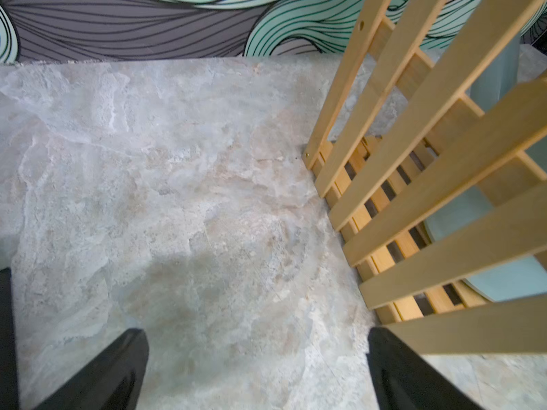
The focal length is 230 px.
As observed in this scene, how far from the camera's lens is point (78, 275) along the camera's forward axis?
0.179 m

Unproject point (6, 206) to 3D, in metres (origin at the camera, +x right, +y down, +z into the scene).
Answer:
(-0.248, 0.001, 0.194)

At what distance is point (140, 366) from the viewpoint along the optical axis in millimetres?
86

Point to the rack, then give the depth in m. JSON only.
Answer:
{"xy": [429, 117], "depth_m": 0.130}

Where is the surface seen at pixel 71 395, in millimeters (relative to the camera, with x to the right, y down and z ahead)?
(-55, 48, 57)

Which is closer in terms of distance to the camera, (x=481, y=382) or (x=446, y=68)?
(x=446, y=68)

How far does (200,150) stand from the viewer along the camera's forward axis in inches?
10.54

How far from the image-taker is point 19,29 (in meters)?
0.278

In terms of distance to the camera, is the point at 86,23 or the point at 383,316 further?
the point at 86,23

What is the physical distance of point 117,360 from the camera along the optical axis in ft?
0.236

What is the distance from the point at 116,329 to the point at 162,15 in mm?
382

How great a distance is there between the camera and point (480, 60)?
0.107 metres

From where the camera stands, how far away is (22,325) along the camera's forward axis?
15.5 centimetres

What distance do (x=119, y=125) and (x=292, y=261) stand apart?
0.821 ft

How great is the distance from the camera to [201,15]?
1.116 ft

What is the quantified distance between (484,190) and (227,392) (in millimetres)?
194

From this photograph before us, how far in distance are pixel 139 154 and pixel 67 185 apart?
74 mm

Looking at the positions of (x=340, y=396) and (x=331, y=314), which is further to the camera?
(x=331, y=314)
